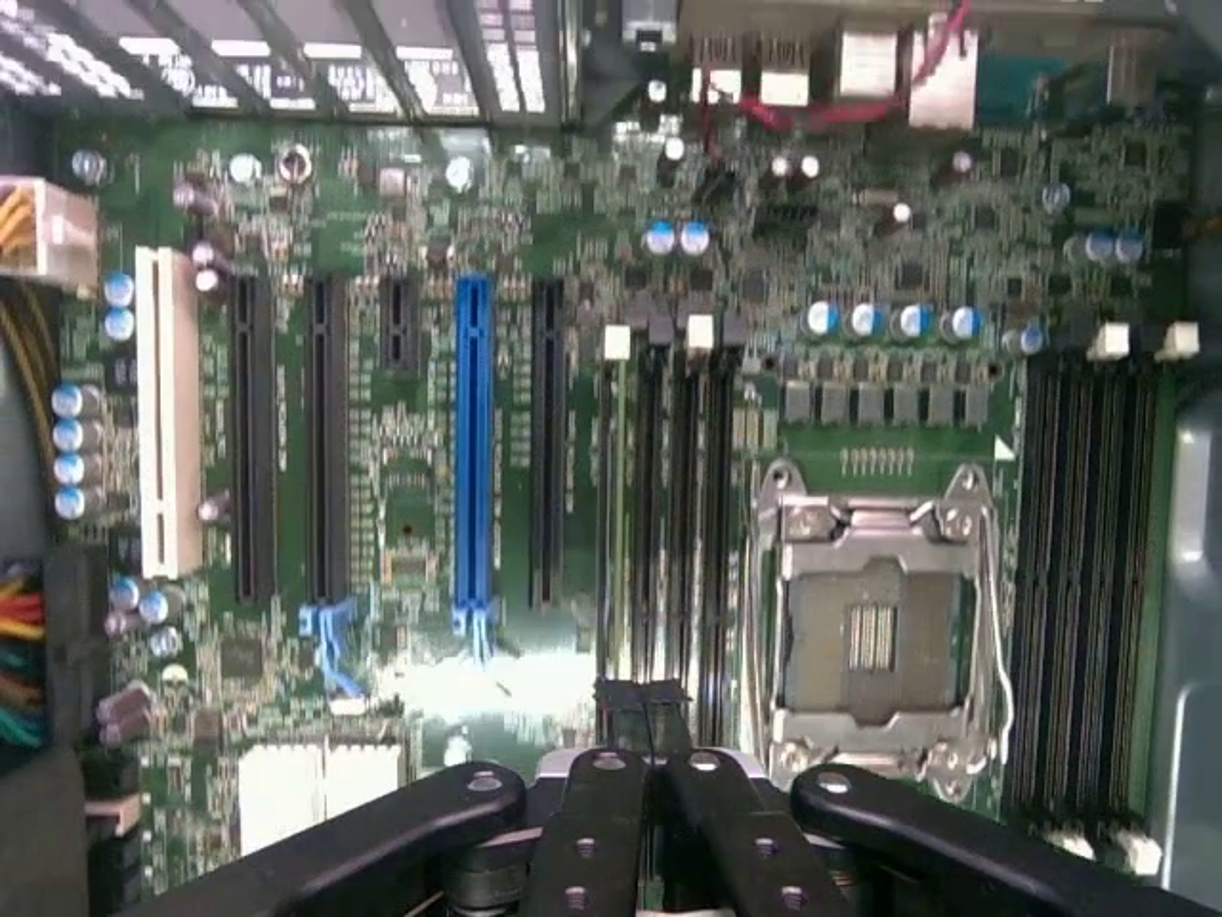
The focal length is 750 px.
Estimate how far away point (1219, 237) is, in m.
0.21
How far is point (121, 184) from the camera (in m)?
0.20
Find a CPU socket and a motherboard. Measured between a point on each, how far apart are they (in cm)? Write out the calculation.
CPU socket: pixel (888, 667), depth ≈ 22.3 cm
Motherboard: pixel (472, 434), depth ≈ 20.8 cm
Gap in the image plane ≈ 13.9 cm
Depth gap = 22.3 − 20.8 = 1.5 cm
Total distance = √(gap in the image plane² + depth gap²) = √(13.9² + 1.5²) = 14.0 cm
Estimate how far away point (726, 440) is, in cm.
21.5
